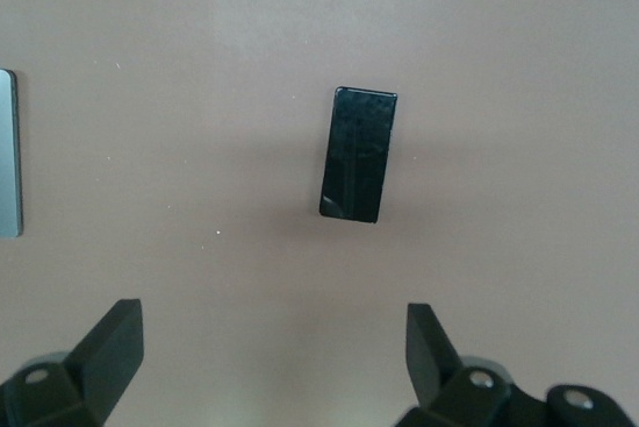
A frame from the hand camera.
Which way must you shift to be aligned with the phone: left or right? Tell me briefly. Right.
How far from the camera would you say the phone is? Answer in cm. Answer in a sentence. The phone sits about 53.3 centimeters away.
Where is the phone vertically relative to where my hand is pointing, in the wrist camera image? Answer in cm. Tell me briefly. 1.0 centimeters up in the tool frame.
